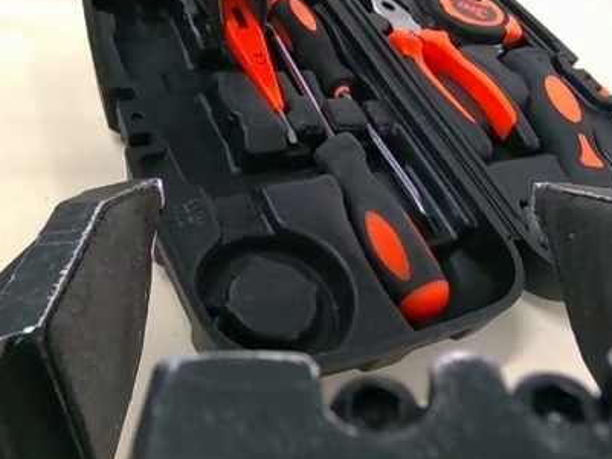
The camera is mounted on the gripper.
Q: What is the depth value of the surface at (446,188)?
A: Estimated at 271 mm.
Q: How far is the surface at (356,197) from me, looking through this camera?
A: Close to 254 mm.
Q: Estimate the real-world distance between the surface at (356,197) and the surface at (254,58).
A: Somewhere around 93 mm.
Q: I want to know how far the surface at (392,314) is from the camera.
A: Looks like 222 mm.
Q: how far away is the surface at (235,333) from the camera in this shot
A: 211 mm.
